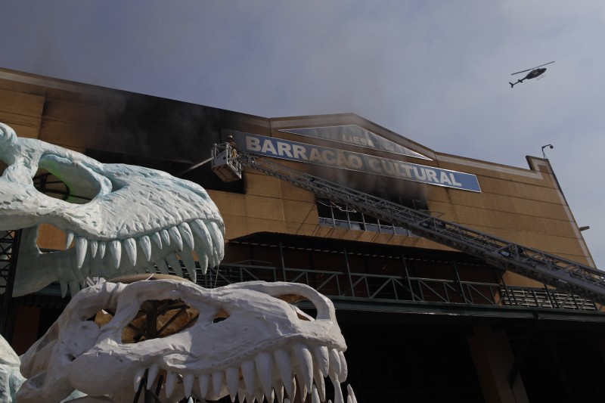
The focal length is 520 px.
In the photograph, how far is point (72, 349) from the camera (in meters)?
2.35

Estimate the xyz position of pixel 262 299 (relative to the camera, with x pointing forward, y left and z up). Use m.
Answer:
(2.36, 0.18, -0.45)

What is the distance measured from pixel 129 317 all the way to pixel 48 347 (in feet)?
1.82

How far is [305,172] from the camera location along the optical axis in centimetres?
1596

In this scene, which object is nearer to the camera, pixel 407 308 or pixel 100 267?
pixel 100 267

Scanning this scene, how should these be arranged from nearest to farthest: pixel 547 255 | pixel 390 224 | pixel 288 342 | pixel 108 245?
pixel 288 342 → pixel 108 245 → pixel 547 255 → pixel 390 224

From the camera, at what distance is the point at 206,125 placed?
49.1ft

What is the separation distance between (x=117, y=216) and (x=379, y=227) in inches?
536

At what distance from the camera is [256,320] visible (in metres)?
2.27

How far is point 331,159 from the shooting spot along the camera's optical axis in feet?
55.1

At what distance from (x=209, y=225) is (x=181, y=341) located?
149 cm

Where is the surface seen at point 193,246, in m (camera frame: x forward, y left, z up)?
(3.51, 0.74, -0.31)

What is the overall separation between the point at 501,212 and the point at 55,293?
49.2 feet

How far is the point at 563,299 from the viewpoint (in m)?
17.2

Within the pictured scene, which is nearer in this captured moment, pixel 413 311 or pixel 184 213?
pixel 184 213

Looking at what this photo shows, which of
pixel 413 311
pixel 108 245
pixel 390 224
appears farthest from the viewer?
pixel 390 224

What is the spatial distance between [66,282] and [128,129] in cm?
1053

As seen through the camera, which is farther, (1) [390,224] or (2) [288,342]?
(1) [390,224]

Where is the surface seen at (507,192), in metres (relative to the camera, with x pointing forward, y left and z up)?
(19.33, -7.60, 0.34)

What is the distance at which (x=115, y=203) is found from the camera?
3461mm

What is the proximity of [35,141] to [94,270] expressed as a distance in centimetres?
116

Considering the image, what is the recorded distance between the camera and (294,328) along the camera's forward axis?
86.0 inches

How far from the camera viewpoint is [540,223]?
749 inches
